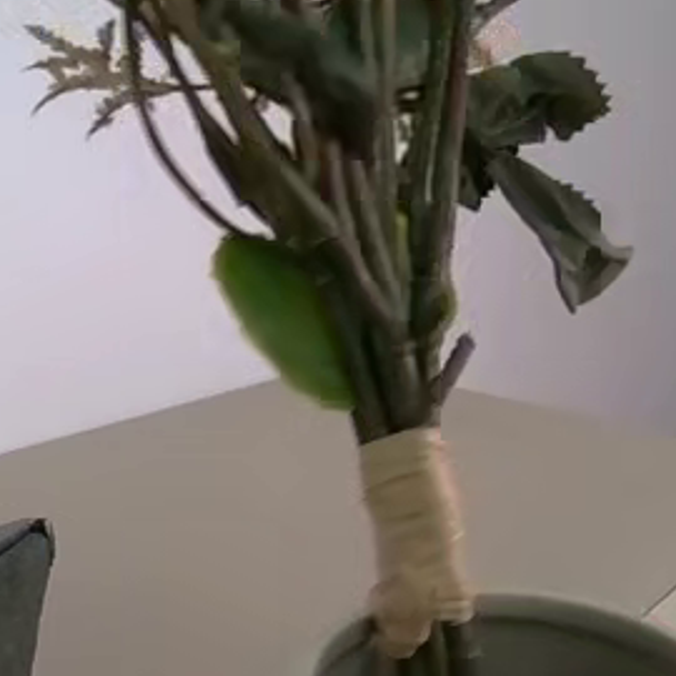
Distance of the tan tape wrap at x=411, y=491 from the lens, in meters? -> 0.129 meters
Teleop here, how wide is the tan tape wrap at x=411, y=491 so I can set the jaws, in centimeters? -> 1.1 centimeters
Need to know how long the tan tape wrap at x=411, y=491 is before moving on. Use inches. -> 1.1 inches
